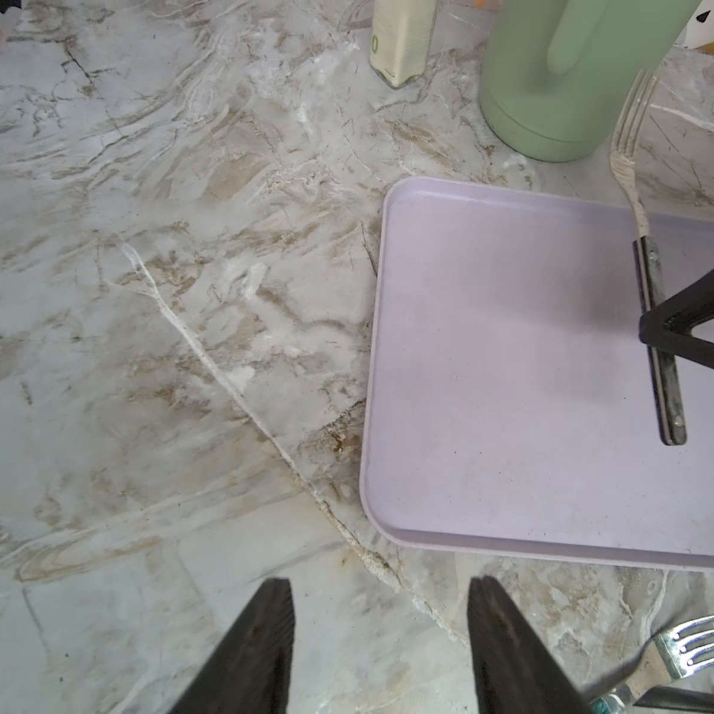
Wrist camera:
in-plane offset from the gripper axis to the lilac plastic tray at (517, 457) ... right by 9 cm and down by 9 cm
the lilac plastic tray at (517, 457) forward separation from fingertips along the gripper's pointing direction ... 15 cm
